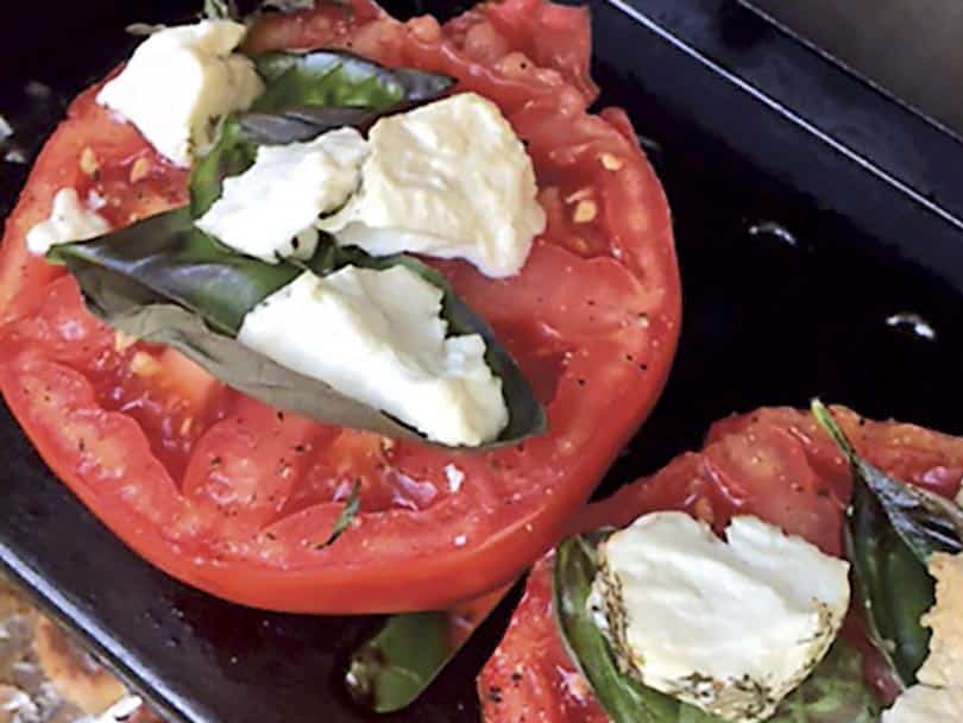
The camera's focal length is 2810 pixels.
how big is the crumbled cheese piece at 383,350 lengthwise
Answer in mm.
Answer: 33 millimetres
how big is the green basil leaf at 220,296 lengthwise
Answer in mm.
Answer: 66 millimetres
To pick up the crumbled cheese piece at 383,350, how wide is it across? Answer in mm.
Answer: 17 millimetres
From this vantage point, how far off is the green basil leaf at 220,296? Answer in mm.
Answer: 357 millimetres
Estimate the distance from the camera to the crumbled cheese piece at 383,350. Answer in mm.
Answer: 349 millimetres
